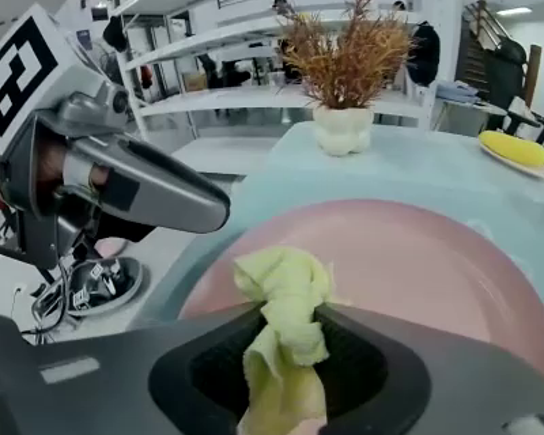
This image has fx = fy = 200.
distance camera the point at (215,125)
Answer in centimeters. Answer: The depth is 219.2 cm.
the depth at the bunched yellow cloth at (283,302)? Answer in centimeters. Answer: About 9.7 cm.
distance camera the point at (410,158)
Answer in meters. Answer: Close to 0.305 m.
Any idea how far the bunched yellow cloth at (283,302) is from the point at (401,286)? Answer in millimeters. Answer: The distance is about 109 mm.
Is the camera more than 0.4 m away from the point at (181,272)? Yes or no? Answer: No.
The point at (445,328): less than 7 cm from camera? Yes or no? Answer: No.
